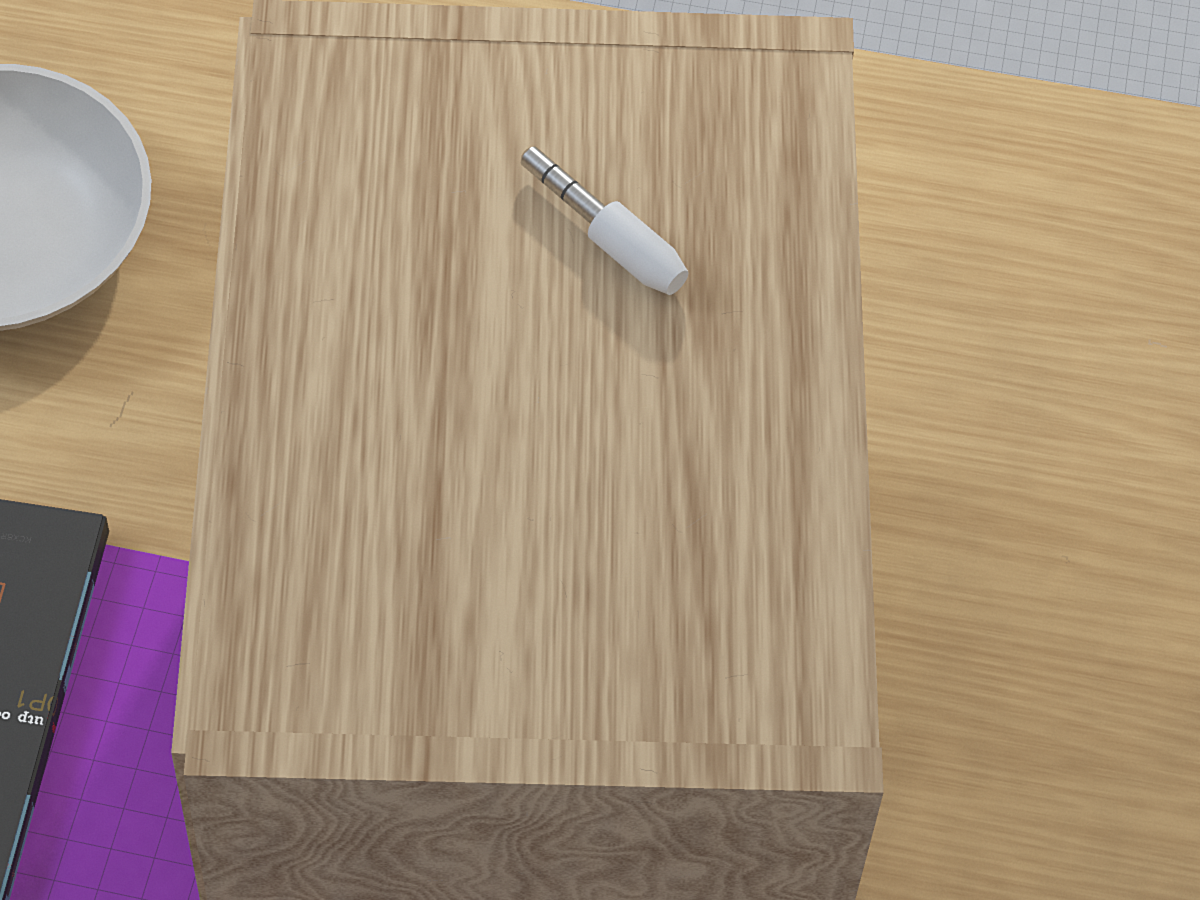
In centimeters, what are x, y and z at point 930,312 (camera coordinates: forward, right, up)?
(108.9, 11.7, 4.9)

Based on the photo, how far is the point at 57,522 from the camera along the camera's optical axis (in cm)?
101.9

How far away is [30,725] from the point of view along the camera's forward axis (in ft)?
3.215

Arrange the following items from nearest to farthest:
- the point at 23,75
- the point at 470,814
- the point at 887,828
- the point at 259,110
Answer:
1. the point at 470,814
2. the point at 259,110
3. the point at 887,828
4. the point at 23,75

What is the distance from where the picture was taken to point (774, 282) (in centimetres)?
82.2

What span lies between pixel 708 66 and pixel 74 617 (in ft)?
0.964

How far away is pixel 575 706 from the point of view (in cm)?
75.4

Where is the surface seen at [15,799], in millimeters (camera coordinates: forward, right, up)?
(966, -183, -109)

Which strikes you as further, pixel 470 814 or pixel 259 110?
pixel 259 110

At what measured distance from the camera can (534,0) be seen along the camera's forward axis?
115.6 cm

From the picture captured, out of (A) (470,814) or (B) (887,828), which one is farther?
(B) (887,828)

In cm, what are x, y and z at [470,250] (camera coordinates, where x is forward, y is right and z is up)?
(82.4, -3.5, 5.3)

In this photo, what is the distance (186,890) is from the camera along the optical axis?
37.97 inches

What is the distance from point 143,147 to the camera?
3.540ft

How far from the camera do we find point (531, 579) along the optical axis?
2.534 ft

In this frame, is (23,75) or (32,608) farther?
(23,75)

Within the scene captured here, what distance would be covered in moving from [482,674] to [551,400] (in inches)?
3.21

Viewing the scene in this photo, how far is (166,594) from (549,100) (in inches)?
10.09

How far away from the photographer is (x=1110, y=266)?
3.614ft

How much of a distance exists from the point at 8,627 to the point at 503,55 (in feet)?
0.895

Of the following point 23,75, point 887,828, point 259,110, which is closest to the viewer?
point 259,110

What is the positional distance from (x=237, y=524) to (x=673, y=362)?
0.400ft

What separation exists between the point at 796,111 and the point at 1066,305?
268 mm
